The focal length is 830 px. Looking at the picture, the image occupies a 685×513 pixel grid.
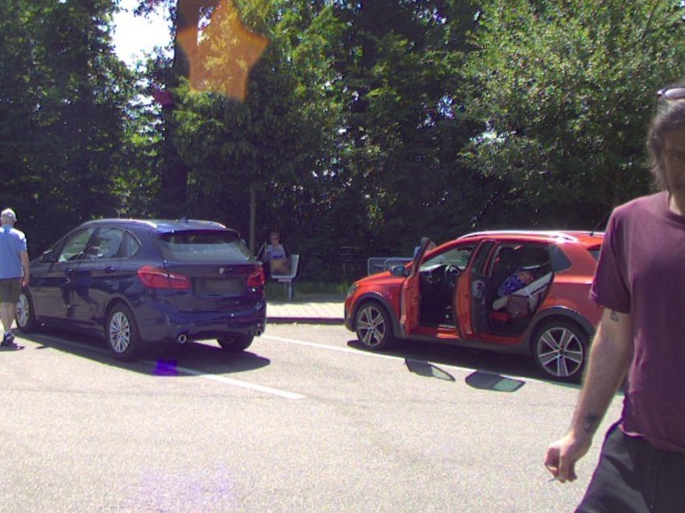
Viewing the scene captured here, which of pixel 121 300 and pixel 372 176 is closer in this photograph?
pixel 121 300

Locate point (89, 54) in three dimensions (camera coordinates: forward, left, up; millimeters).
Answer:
(25950, 8185, 6400)

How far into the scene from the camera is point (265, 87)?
1853cm

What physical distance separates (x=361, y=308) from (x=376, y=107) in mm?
18227

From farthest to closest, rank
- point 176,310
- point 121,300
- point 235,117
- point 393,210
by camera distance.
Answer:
point 393,210, point 235,117, point 121,300, point 176,310

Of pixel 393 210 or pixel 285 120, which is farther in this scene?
pixel 393 210

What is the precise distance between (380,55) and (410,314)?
2358cm

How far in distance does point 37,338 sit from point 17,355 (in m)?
1.53

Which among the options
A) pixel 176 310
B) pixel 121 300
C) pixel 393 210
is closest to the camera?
pixel 176 310

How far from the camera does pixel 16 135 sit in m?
25.2

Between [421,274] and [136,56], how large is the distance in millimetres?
23255

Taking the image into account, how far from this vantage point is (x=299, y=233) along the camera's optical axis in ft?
86.0

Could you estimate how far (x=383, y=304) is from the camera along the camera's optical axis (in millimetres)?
10542

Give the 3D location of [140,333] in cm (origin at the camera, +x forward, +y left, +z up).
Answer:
(878, 217, -82)

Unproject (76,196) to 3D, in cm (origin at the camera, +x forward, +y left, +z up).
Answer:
(2679, 885, 192)

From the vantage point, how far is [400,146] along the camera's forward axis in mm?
25505

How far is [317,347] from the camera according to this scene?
10.5m

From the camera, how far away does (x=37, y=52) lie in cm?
2594

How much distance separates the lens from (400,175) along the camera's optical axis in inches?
975

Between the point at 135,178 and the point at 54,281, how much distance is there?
69.8 ft

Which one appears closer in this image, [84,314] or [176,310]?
[176,310]

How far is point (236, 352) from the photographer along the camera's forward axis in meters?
9.82

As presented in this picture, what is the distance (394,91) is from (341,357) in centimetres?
1956
